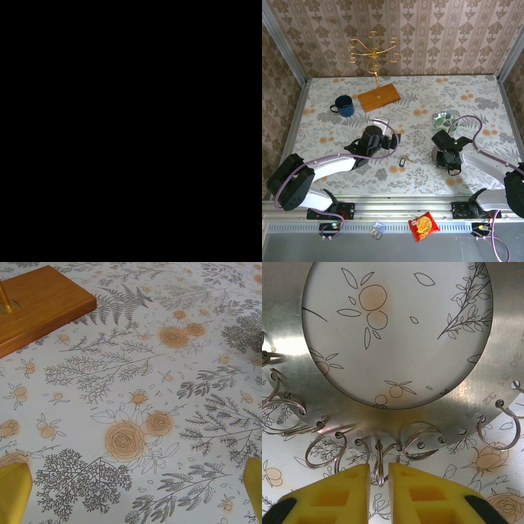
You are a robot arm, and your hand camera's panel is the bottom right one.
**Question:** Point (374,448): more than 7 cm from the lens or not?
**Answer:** yep

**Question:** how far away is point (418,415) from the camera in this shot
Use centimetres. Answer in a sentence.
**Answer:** Measured from the camera, point (418,415) is 11.4 cm away.

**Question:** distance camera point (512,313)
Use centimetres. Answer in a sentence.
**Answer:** Point (512,313) sits 10.1 cm from the camera.

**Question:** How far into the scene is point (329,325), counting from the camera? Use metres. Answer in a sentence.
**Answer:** Measured from the camera, point (329,325) is 0.100 m away.

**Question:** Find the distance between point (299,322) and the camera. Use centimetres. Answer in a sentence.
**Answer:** The distance from the camera to point (299,322) is 9.8 cm.

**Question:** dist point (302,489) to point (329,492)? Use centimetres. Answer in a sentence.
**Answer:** The actual distance between point (302,489) and point (329,492) is close to 0.9 cm.

